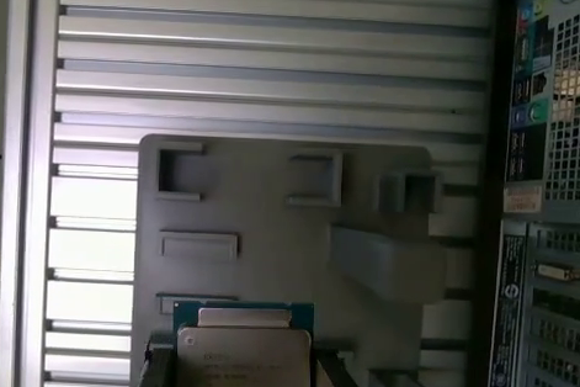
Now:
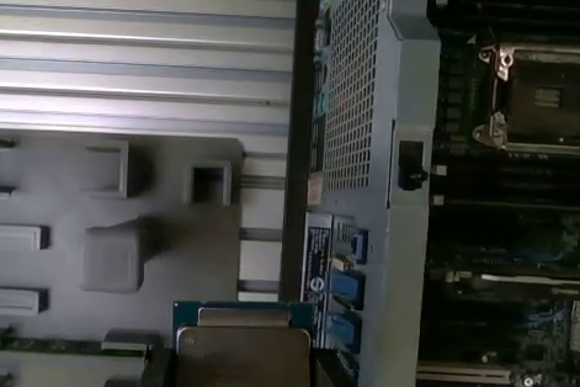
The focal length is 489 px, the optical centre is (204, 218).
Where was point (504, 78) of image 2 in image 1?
out of view
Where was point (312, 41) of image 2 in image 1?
[512, 50]
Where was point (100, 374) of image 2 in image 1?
hidden
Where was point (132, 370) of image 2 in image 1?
hidden
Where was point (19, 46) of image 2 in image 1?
[208, 52]
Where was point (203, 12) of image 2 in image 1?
[394, 21]
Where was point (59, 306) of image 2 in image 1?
hidden
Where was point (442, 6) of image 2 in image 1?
out of view
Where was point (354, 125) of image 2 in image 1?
out of view
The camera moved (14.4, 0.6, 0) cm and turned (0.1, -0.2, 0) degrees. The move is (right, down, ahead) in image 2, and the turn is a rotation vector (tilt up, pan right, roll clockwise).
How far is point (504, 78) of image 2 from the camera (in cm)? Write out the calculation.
Match in image 1: out of view, so can't triangulate
Depth ~ 33.9 cm
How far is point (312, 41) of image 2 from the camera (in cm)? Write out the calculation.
Match in image 1: (512, 50)
Lens distortion: small
Without the rotation = (512, 50) rotated by (-0.1, 0.2, 0) degrees = (514, 51)
Parallax in x = 514 - 312 = 202 px
Pixels from centre = 514 - 204 = 310 px
Depth = (focal length * move right - pixels from centre * move ahead) / parallax = (489 * 14.4 - 310 * 0) / 202 = (7041.6 - 0) / 202 = 7041.6 / 202 = 34.9 cm
